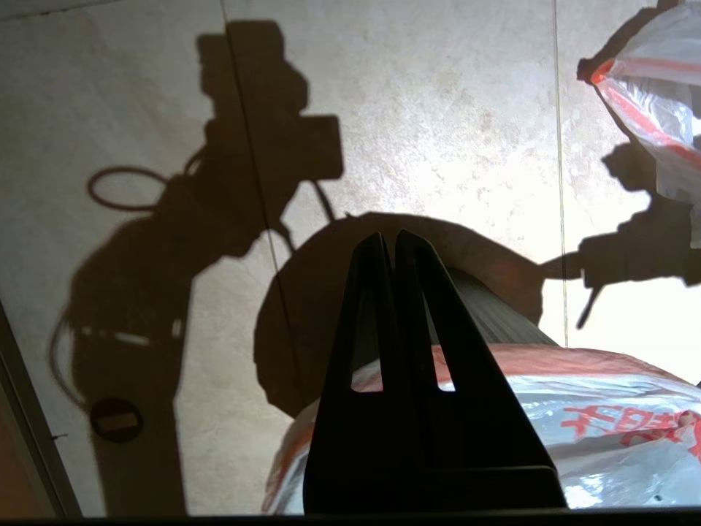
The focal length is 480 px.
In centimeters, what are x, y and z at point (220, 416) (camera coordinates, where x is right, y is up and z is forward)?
(-15.2, -17.9, 55.3)

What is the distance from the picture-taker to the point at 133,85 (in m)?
0.459

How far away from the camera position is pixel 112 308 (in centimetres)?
52.1

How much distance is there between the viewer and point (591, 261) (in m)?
0.497

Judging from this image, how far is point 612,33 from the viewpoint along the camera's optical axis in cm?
43.0

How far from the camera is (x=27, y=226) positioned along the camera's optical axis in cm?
49.9

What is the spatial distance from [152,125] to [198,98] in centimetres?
5.4

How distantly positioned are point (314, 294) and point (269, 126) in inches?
6.99

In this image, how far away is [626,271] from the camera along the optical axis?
1.643 ft

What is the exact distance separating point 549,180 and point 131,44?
42.6cm

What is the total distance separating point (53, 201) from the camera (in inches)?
19.35

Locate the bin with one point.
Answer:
[507, 313]

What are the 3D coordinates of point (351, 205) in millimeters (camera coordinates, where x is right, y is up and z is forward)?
(0, 58, 484)

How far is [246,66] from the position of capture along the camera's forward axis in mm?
451

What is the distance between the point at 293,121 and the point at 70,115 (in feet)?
0.729
